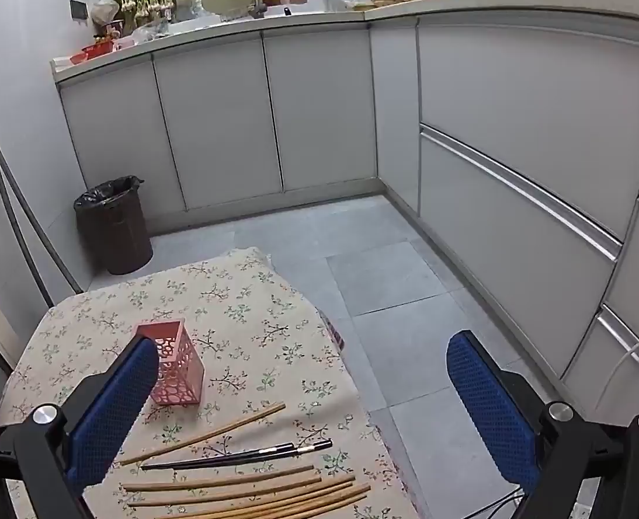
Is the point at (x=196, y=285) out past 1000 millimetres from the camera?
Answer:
no
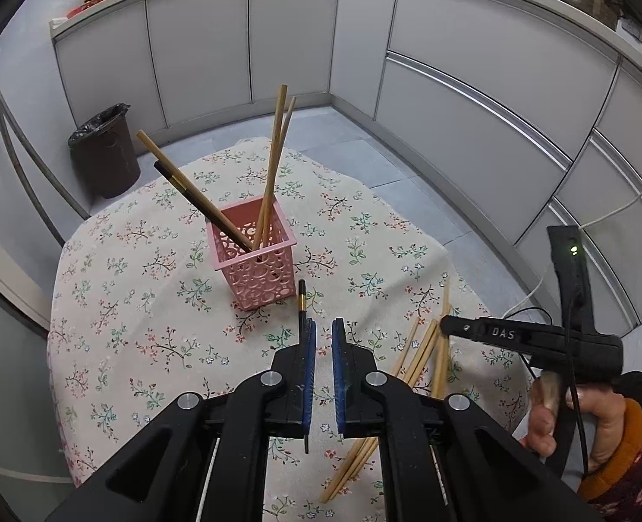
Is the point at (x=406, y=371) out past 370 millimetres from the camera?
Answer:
no
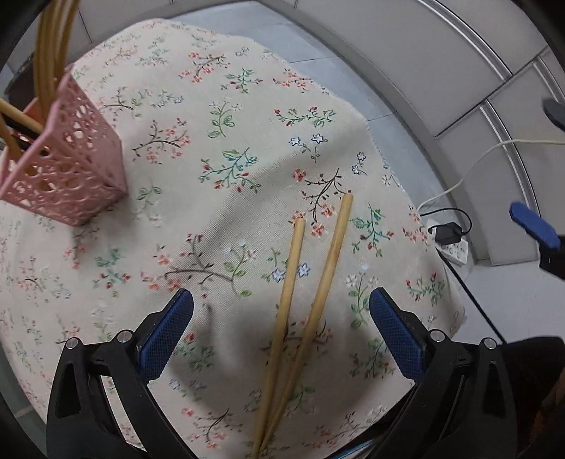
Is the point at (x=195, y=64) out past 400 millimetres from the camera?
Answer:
no
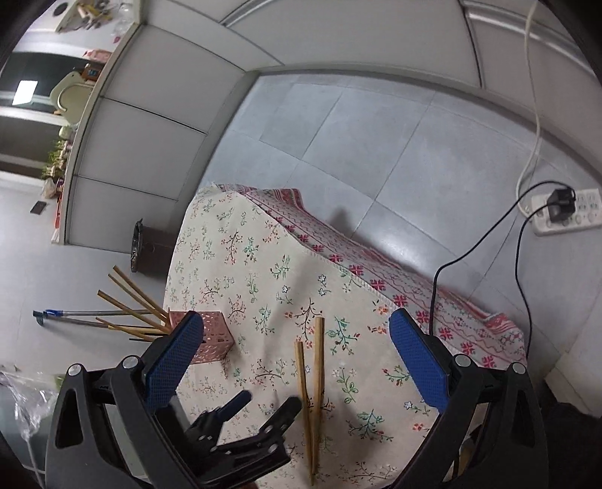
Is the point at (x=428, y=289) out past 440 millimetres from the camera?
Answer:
no
